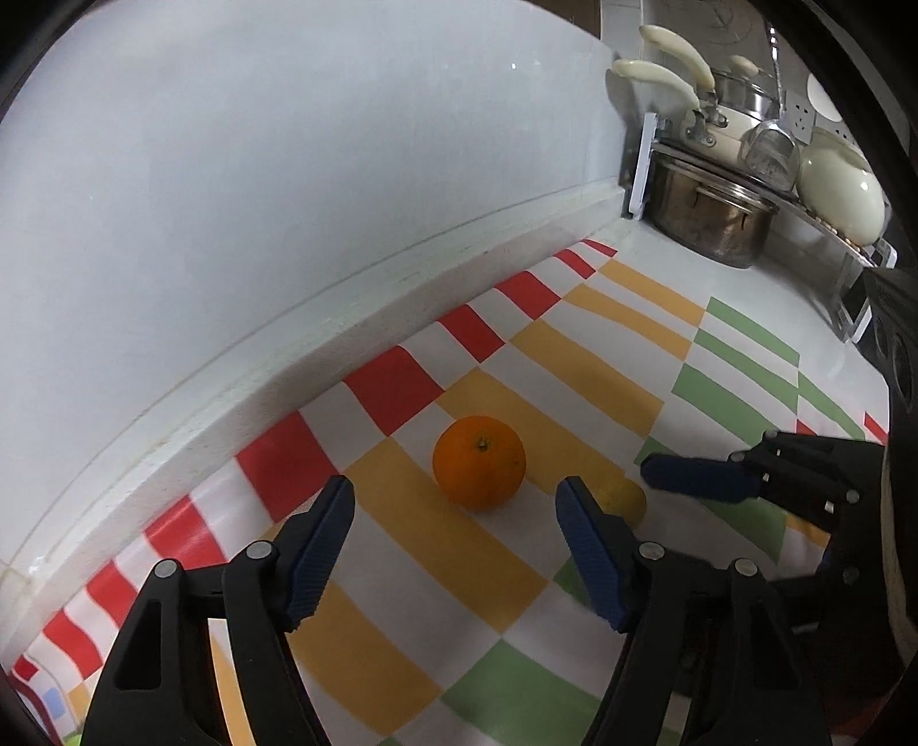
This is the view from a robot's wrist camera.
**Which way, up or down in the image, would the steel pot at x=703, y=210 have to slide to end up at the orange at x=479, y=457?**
Down

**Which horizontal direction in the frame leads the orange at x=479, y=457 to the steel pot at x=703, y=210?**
Right

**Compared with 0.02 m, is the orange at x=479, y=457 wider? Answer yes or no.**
Yes

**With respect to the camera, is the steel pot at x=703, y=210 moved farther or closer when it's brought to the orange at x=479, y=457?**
Closer

